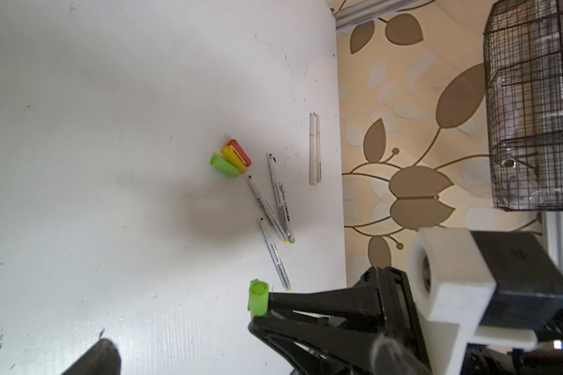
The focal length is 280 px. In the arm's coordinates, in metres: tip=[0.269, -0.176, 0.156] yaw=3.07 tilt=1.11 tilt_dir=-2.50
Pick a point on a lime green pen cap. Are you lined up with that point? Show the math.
Lime green pen cap: at (216, 162)
Where the gripper would land if it went straight down: (46, 307)
Gap right in the picture ≈ 0.144 m
Gap up in the picture ≈ 0.117 m
Picture right, in the arm's axes = (cos(yaw), sin(yaw)) = (cos(3.07), sin(3.07)) = (-0.997, 0.072)
Picture up, in the arm's axes = (-sin(yaw), cos(yaw)) = (-0.072, -0.997)
Move = gap right × picture right + gap up × picture up = 0.144 × (-0.997, 0.072) + 0.117 × (-0.072, -0.997) = (-0.152, -0.106) m
New position = tip + move = (0.269, -0.176) + (-0.152, -0.106) = (0.117, -0.282) m
Length of the move = √((-0.152)² + (-0.106)²) = 0.185 m
Lined up (within 0.02 m)? 0.185 ≥ 0.02, so no
